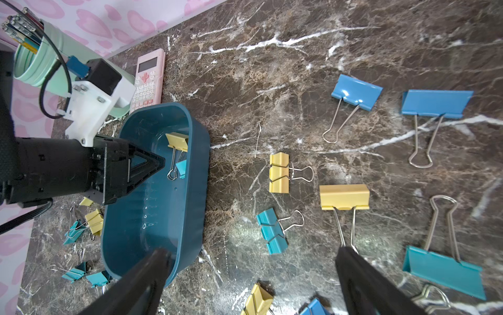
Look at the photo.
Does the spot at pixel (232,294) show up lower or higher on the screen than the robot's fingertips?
Lower.
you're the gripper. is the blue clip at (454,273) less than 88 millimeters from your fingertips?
No.
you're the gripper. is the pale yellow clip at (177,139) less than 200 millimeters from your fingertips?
No.
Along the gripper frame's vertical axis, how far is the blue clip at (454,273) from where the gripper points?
75 millimeters down.
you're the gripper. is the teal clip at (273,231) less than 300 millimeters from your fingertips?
Yes.
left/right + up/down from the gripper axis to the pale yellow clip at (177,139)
132 millimeters left, then 27 millimeters down.
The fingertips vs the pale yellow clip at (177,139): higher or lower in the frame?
Lower.
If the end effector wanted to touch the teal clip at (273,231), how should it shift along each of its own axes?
29 millimeters right, then 91 millimeters down, then 100 millimeters forward.
